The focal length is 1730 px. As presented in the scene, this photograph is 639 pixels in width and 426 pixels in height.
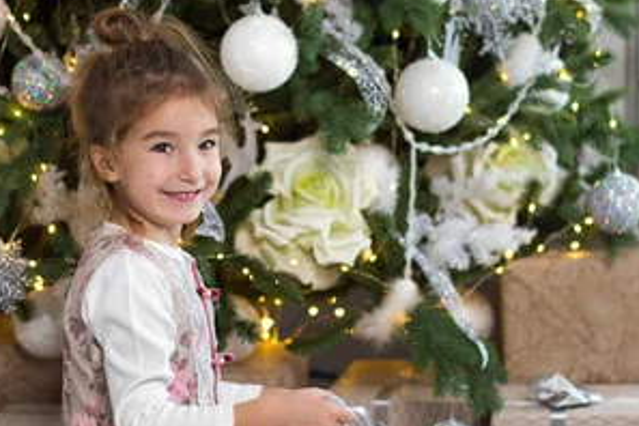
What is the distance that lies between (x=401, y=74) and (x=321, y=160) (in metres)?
0.23

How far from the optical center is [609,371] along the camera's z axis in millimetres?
3436

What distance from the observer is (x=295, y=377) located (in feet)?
11.0

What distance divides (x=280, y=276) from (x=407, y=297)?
247 mm

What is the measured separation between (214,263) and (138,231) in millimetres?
561

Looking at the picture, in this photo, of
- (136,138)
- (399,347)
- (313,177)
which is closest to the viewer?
(136,138)

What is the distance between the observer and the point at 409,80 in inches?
125

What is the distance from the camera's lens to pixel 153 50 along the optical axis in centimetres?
270

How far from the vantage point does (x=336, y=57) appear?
10.4ft

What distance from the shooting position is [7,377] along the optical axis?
341 cm

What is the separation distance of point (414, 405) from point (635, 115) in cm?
115

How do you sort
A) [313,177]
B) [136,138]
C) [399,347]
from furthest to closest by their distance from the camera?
1. [399,347]
2. [313,177]
3. [136,138]

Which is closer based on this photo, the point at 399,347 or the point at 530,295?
the point at 530,295

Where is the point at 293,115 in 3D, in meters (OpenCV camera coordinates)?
(-0.05, -0.19, 3.29)

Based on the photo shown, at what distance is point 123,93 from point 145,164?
115 millimetres

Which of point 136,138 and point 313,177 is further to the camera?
point 313,177

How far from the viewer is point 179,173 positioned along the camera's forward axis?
265cm

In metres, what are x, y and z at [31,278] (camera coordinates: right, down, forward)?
(-0.53, 0.12, 3.22)

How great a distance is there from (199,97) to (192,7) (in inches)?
25.1

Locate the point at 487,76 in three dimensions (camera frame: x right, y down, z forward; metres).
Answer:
(0.33, -0.27, 3.40)

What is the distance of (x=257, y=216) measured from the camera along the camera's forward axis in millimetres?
3212

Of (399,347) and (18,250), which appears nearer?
(18,250)

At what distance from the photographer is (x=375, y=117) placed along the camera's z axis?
125 inches
